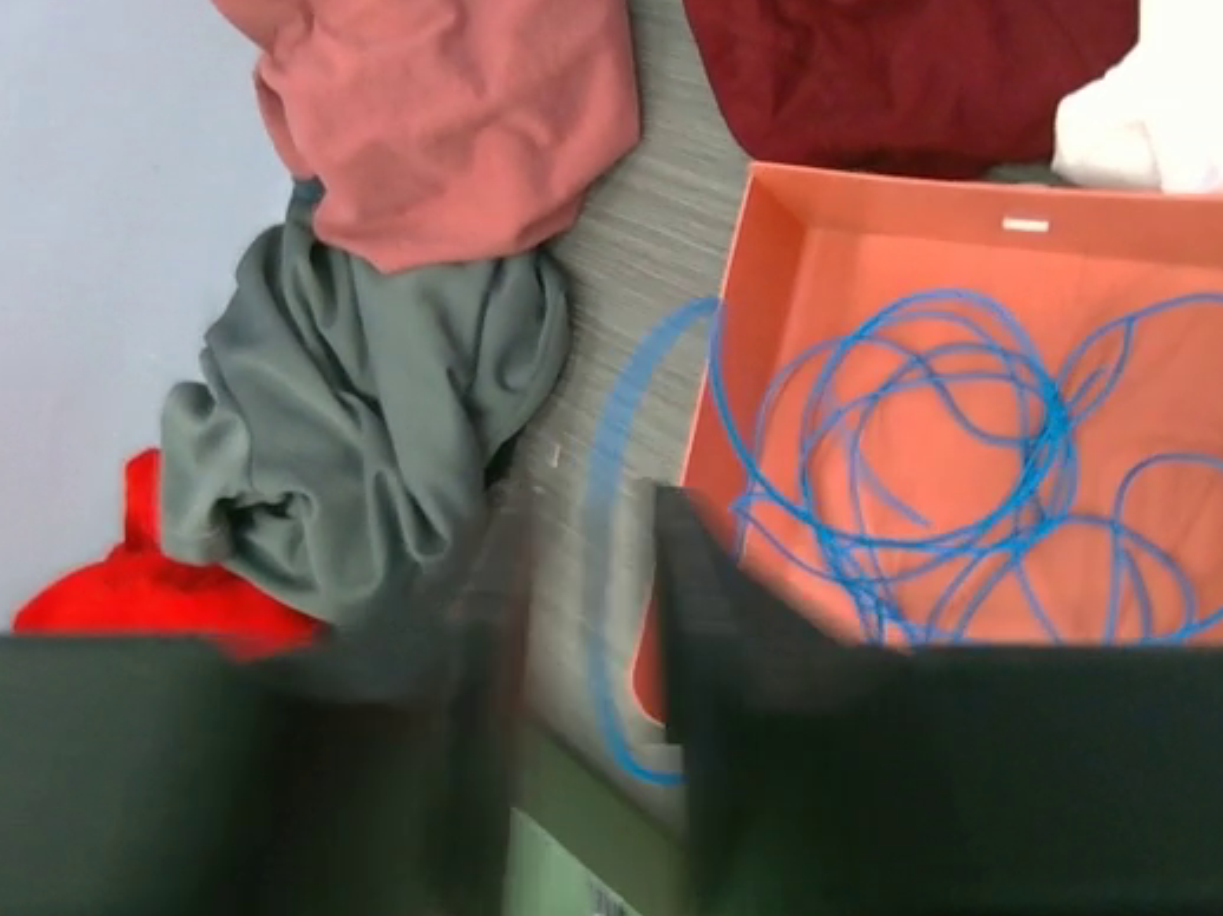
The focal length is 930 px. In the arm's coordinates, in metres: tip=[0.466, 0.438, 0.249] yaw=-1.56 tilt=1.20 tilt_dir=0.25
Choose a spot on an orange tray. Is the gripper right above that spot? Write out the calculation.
Orange tray: at (832, 244)
Spot straight below the gripper: (923, 576)
Gap right in the picture ≈ -0.024 m
Gap up in the picture ≈ 0.131 m
Picture right, in the arm's axes = (cos(yaw), sin(yaw)) = (cos(-1.56), sin(-1.56)) = (0.011, -1.000)
Picture up, in the arm's axes = (-sin(yaw), cos(yaw)) = (1.000, 0.011)
Move = gap right × picture right + gap up × picture up = -0.024 × (0.011, -1.000) + 0.131 × (1.000, 0.011) = (0.131, 0.025) m
Goal = tip + move = (0.466, 0.438) + (0.131, 0.025) = (0.597, 0.463) m
Distance to move = √(0.131² + 0.025²) = 0.133 m
Lined up (within 0.02 m)? 0.133 ≥ 0.02, so no
